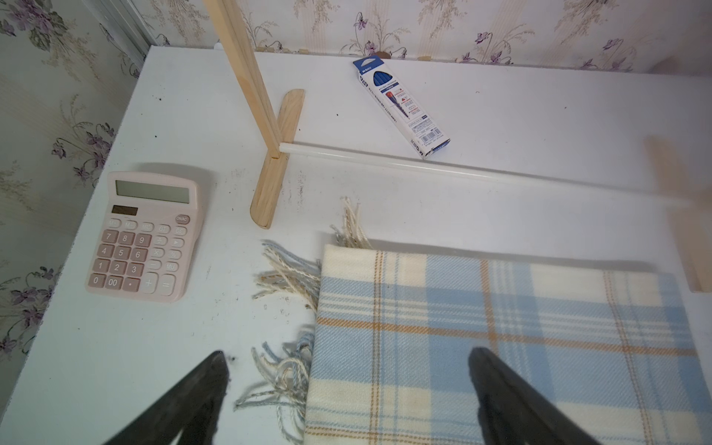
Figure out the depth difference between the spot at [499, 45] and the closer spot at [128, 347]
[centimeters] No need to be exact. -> 16 cm
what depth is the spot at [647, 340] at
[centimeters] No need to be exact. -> 29 cm
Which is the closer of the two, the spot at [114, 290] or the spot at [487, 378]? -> The spot at [487, 378]
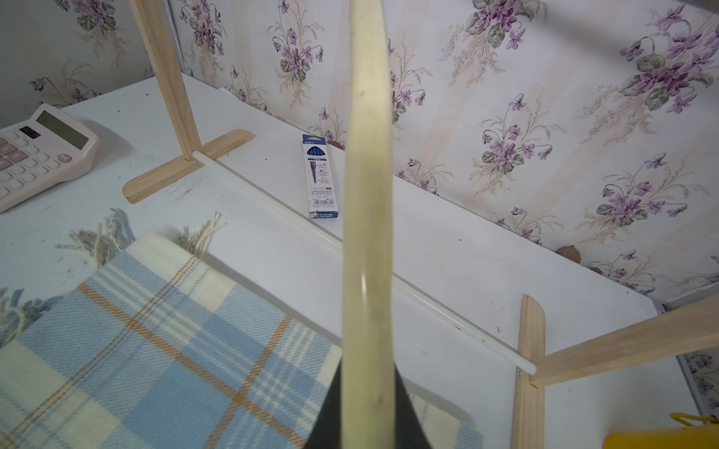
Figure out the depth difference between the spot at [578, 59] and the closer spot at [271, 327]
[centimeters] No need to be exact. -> 7 cm
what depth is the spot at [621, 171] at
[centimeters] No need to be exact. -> 41 cm
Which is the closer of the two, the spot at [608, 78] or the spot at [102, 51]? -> The spot at [608, 78]
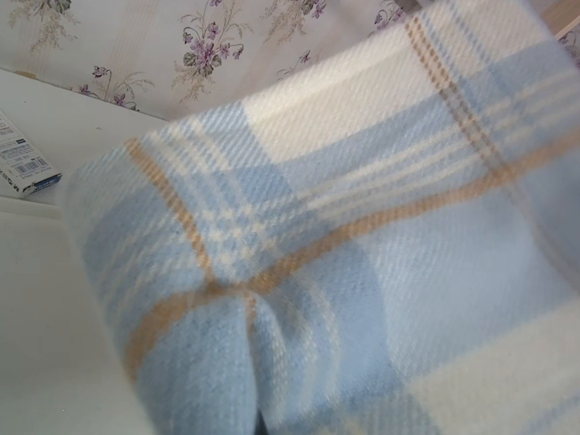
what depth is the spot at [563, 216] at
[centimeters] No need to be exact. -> 16 cm
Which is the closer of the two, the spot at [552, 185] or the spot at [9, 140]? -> The spot at [552, 185]
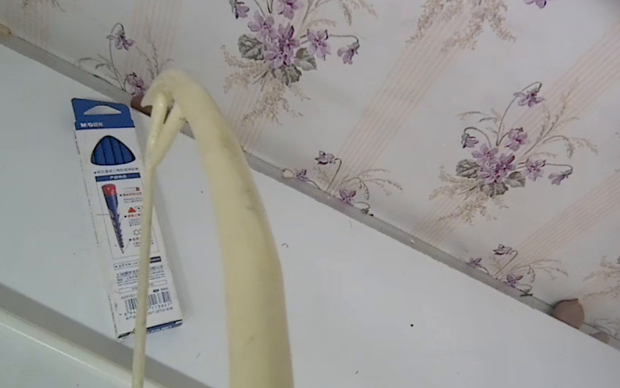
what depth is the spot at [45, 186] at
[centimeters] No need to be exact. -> 42 cm
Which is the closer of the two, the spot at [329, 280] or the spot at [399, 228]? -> The spot at [329, 280]
